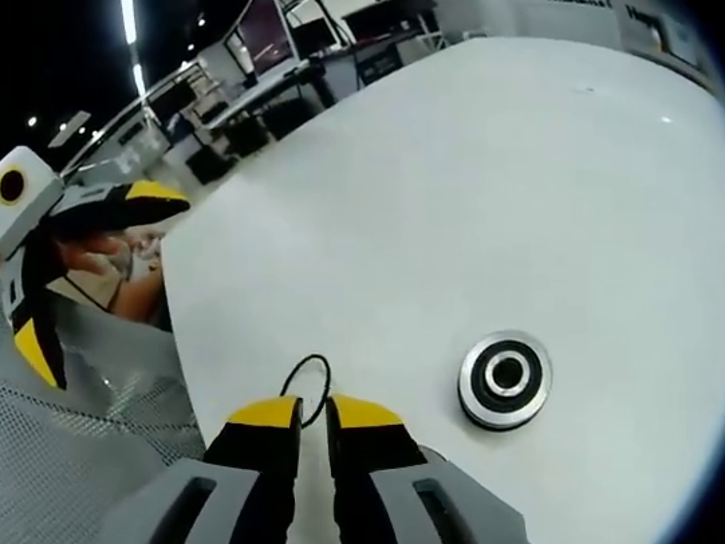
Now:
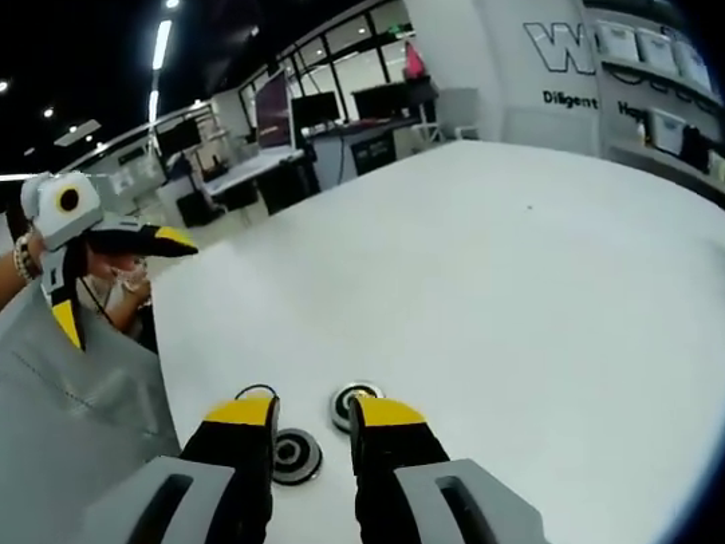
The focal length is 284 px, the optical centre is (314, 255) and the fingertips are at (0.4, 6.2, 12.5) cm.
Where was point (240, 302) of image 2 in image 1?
[265, 240]
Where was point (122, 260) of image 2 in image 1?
[95, 242]
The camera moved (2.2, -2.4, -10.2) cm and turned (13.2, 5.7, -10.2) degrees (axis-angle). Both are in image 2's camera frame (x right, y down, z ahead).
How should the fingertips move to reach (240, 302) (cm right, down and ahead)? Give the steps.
Match in image 1: (265, 240)
Lens distortion: small
Corrected for the turn = (265, 240) rotated by (-13.2, -5.7, 10.2) degrees = (232, 295)
Shift in x = 232 − 240 = -8 px, too small to triangulate
Depth by eye ≈ 37.2 cm
Right of the camera ≈ -10.0 cm
Down from the camera ≈ 6.3 cm
Offset = (right, down, depth) − fingertips = (-10.0, 6.3, 37.2) − (0.4, 6.2, 12.5) = (-10.4, 0.1, 24.7) cm
Would closing now pinch that exact spot? no
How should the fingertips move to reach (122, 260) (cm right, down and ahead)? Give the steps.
Match in image 1: (95, 242)
Lens distortion: too large to triangulate
Depth by eye ≈ 26.4 cm
Right of the camera ≈ -21.4 cm
Down from the camera ≈ 0.6 cm
Offset = (right, down, depth) − fingertips = (-21.4, 0.6, 26.4) − (0.4, 6.2, 12.5) = (-21.8, -5.6, 13.9) cm
Would closing now pinch that exact spot? no
